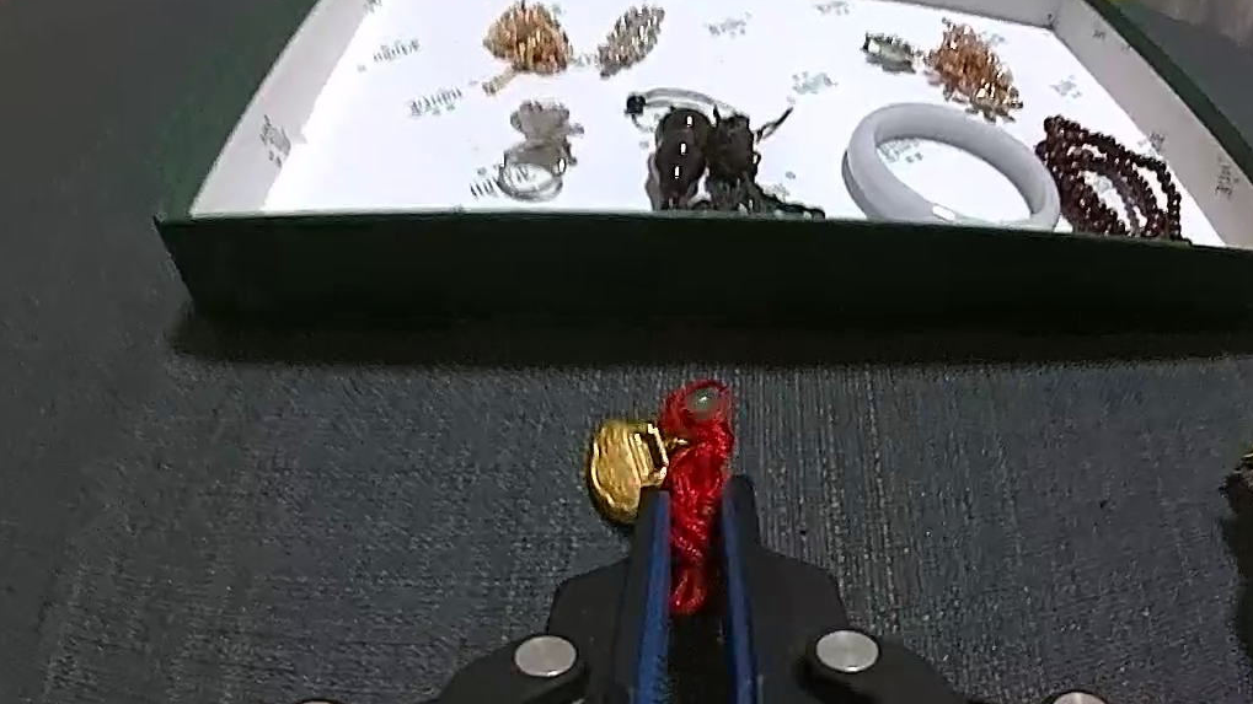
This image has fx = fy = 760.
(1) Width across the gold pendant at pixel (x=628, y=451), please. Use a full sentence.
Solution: The width across the gold pendant at pixel (x=628, y=451) works out to 15 mm.
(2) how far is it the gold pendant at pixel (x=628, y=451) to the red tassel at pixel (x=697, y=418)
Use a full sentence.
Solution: The distance separating the gold pendant at pixel (x=628, y=451) and the red tassel at pixel (x=697, y=418) is roughly 16 mm.
